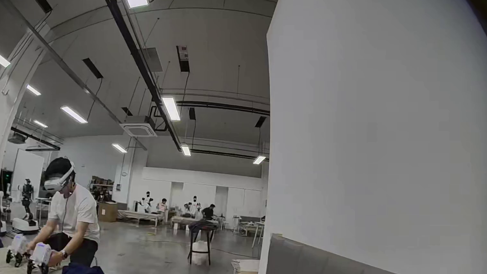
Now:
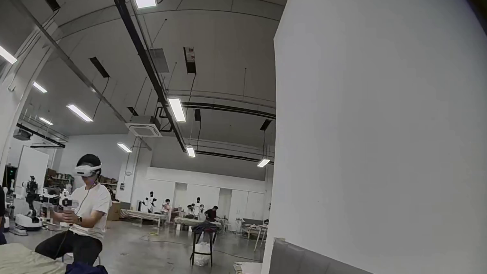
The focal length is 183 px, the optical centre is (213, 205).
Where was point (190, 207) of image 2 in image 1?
[187, 206]
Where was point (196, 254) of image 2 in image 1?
[193, 253]
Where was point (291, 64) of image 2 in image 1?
[284, 60]
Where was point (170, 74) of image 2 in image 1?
[163, 73]
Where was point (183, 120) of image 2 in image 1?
[178, 118]
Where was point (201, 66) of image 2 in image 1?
[195, 64]
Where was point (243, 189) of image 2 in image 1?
[239, 187]
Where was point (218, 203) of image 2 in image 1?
[214, 201]
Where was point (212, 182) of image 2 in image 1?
[208, 181]
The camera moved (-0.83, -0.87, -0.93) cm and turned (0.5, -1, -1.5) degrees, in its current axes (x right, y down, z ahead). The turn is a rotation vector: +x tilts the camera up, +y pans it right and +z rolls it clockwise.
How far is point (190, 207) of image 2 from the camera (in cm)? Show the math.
Match in image 1: (187, 206)
Lens distortion: small
Corrected for the turn = (187, 206) rotated by (-0.5, 1, 1.5) degrees = (190, 207)
Disparity in x = 190 - 190 = 0 px, too small to triangulate
Estimated depth ≈ 896.4 cm
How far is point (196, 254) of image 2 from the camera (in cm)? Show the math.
Match in image 1: (193, 253)
Lens distortion: small
Corrected for the turn = (193, 253) rotated by (-0.5, 1, 1.5) degrees = (195, 254)
Disparity in x = 195 - 196 = -1 px, too small to triangulate
Estimated depth ≈ 310.2 cm
